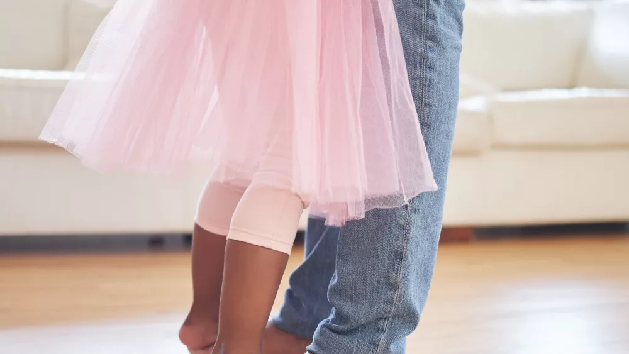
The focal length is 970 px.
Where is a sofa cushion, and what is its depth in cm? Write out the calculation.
Pixel: (472, 126)
Edge pixels: (469, 153), (476, 97)
Size in pixels = sqrt((476 - 469)**2 + (153 - 97)**2) = 56 px
Physical size ~ 16.4 cm
Depth = focal length * physical size / size in pixels = 970 * 16.4 / 56 = 284.1 cm
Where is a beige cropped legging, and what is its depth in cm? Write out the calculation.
Pixel: (251, 214)
Edge pixels: (199, 204), (298, 223)
Size in pixels = sqrt((298 - 199)**2 + (223 - 204)**2) = 101 px
Physical size ~ 16.0 cm
Depth = focal length * physical size / size in pixels = 970 * 16.0 / 101 = 153.7 cm
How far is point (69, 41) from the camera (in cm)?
322.1
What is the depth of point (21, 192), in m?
2.558
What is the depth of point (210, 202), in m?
1.727
